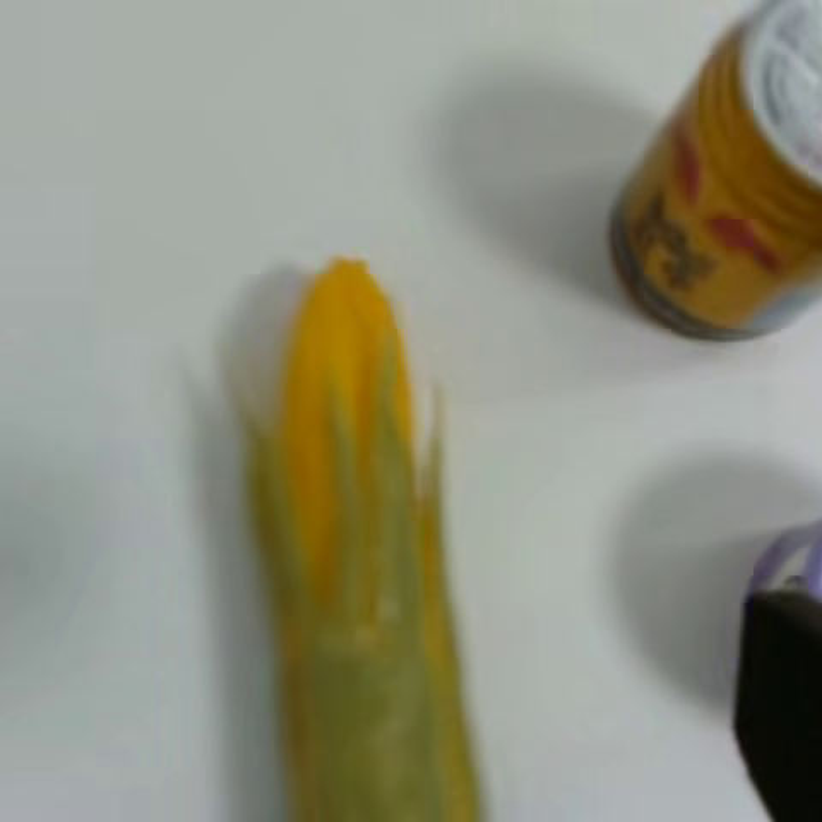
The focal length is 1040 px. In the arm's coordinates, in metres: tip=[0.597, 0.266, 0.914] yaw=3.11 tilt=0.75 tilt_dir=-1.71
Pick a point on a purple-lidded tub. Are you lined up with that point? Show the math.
Purple-lidded tub: at (816, 557)
Spot straight below the gripper: (285, 728)
Offset right in the picture ≈ 0.105 m
Offset up in the picture ≈ 0.030 m
Picture right, in the arm's axes = (cos(yaw), sin(yaw)) = (cos(3.11), sin(3.11)) = (-1.000, 0.032)
Picture up, in the arm's axes = (-sin(yaw), cos(yaw)) = (-0.032, -1.000)
Move = offset right · picture right + offset up · picture up = 0.105 · (-1.000, 0.032) + 0.030 · (-0.032, -1.000) = (-0.106, -0.027) m
New position = tip + move = (0.597, 0.266) + (-0.106, -0.027) = (0.491, 0.239) m
Length of the move = √((-0.106)² + (-0.027)²) = 0.109 m
Lined up (within 0.02 m)? 0.109 ≥ 0.02, so no
